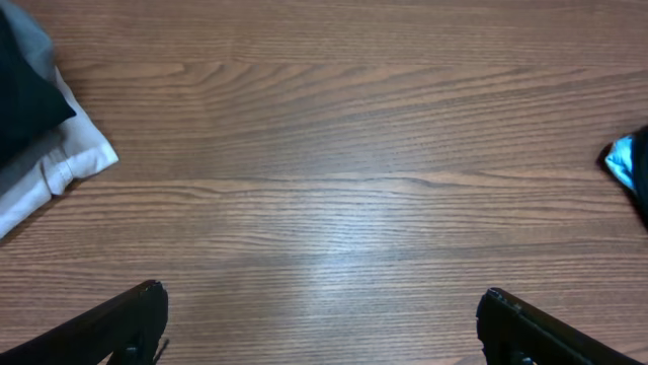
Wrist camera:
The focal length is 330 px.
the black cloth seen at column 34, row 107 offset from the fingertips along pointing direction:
13.6 cm
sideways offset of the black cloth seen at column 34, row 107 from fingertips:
18.4 cm to the left
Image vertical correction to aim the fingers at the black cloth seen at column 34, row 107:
up
